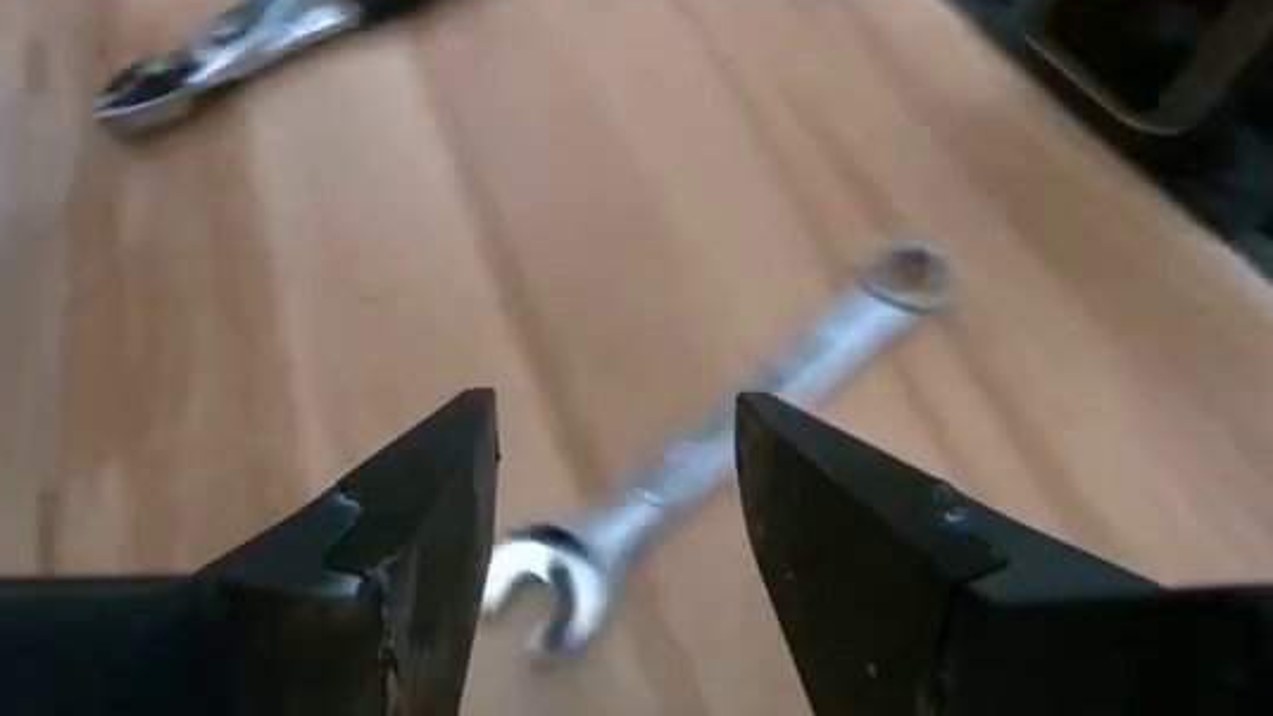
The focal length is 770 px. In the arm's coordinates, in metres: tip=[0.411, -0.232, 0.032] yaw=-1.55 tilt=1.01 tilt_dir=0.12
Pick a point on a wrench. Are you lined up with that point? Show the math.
Wrench: pixel (574, 557)
Going straight down, the gripper lands at: (642, 519)
Offset right in the image ≈ -0.012 m
Offset up in the image ≈ -0.007 m
Image right, in the arm's axes = (cos(yaw), sin(yaw)) = (cos(-1.55), sin(-1.55)) = (0.021, -1.000)
Image up, in the arm's axes = (-sin(yaw), cos(yaw)) = (1.000, 0.021)
Move = offset right * image right + offset up * image up = -0.012 * (0.021, -1.000) + (-0.007) * (1.000, 0.021) = (-0.007, 0.012) m
Goal = tip + move = (0.411, -0.232) + (-0.007, 0.012) = (0.404, -0.220) m
Length of the move = sqrt((-0.007)^2 + 0.012^2) = 0.014 m
Lined up (within 0.02 m)? 0.014 < 0.02, so yes
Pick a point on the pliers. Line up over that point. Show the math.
Pliers: pixel (298, 13)
Going straight down, the gripper lands at: (642, 519)
Offset right in the image ≈ -0.092 m
Offset up in the image ≈ 0.155 m
Image right, in the arm's axes = (cos(yaw), sin(yaw)) = (cos(-1.55), sin(-1.55)) = (0.021, -1.000)
Image up, in the arm's axes = (-sin(yaw), cos(yaw)) = (1.000, 0.021)
Move = offset right * image right + offset up * image up = -0.092 * (0.021, -1.000) + 0.155 * (1.000, 0.021) = (0.153, 0.095) m
Goal = tip + move = (0.411, -0.232) + (0.153, 0.095) = (0.564, -0.137) m
Length of the move = sqrt(0.153^2 + 0.095^2) = 0.180 m
Lined up before moving (within 0.02 m)? 0.180 >= 0.02, so no
